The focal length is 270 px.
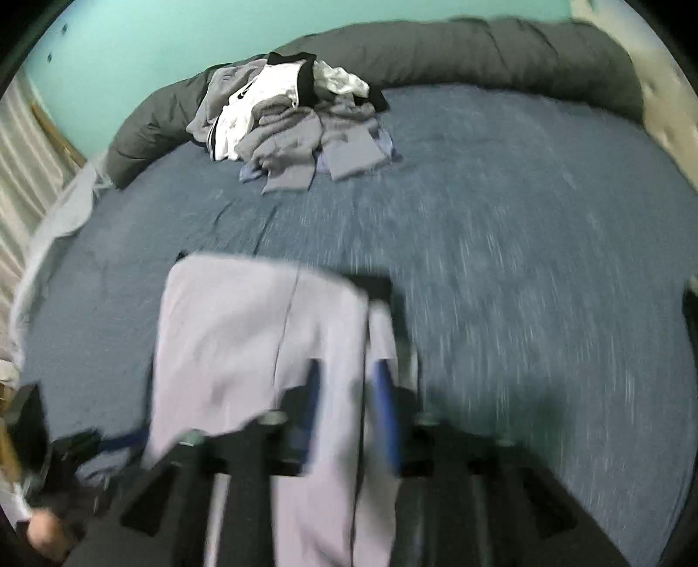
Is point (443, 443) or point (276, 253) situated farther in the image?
point (276, 253)

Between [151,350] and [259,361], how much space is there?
20.6cm

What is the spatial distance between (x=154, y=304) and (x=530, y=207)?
1.591ft

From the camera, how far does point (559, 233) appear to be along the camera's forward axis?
214mm

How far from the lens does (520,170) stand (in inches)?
10.63

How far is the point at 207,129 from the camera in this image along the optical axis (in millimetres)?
483

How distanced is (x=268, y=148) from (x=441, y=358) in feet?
1.206

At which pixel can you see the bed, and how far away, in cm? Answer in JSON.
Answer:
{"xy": [501, 244], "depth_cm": 22.8}

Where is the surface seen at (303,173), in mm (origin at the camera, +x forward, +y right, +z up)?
(353, -62, 181)

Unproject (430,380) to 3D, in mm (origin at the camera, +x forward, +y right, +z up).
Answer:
(190, 63, -60)

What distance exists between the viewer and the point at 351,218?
0.943ft

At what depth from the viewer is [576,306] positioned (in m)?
0.177

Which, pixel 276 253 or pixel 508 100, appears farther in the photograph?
pixel 508 100

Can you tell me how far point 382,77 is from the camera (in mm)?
471

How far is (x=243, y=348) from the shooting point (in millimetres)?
170

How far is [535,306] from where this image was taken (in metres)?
0.190

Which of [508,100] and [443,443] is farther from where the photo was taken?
[508,100]

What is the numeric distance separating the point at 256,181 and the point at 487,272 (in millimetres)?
352
